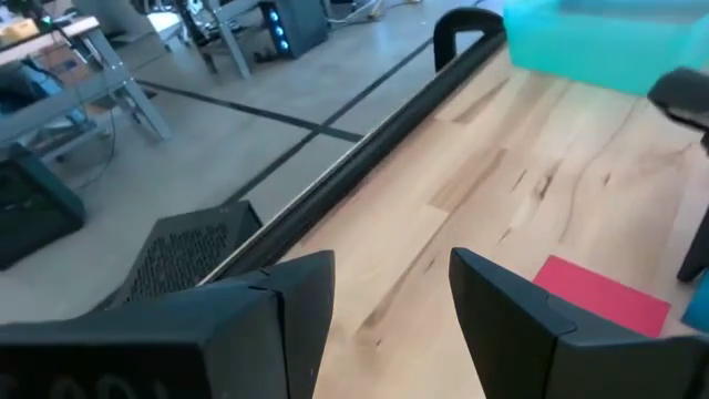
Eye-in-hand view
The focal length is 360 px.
> The gripper should point straight at the red block. How far must it move in each in-plane direction, in m? Positive means right and down.
[0.129, 0.059]
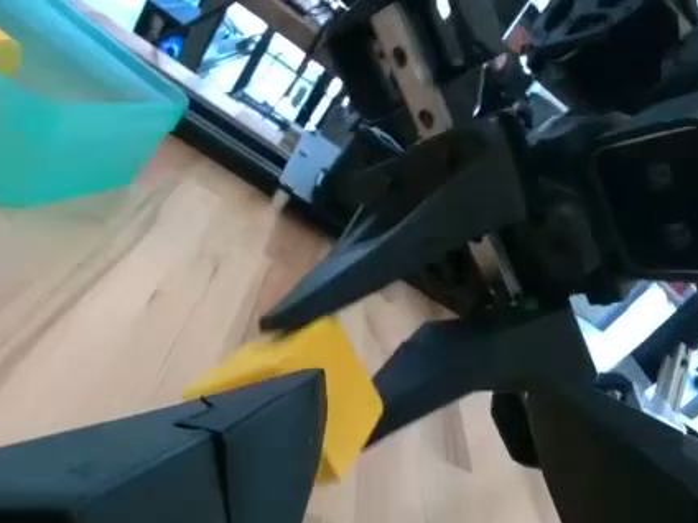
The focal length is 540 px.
> The gripper should point straight at the teal tray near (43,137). How far must it move in each in-plane direction, in m? Use signs: + is right and down.
[-0.161, -0.044]
